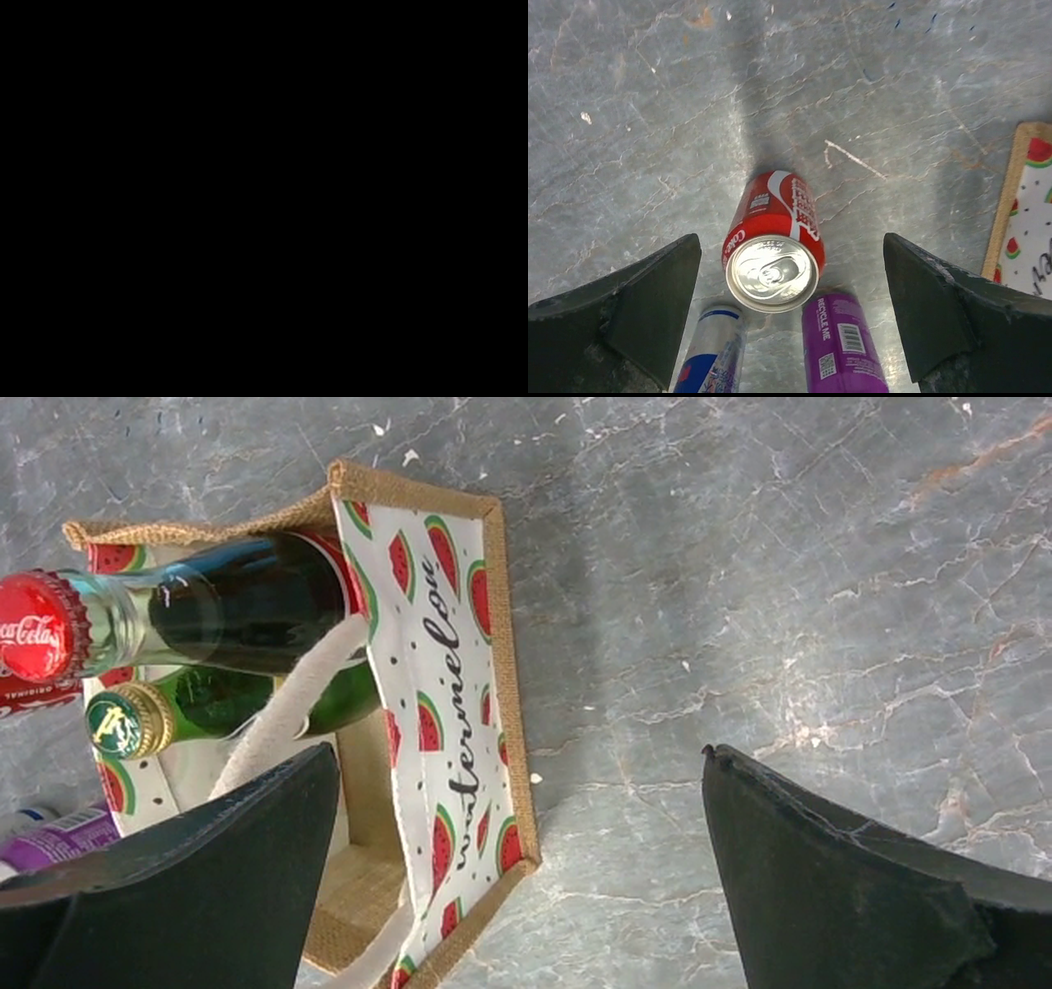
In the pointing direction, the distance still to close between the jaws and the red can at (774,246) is 0.013 m.
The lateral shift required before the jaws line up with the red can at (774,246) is 0.009 m to the left.
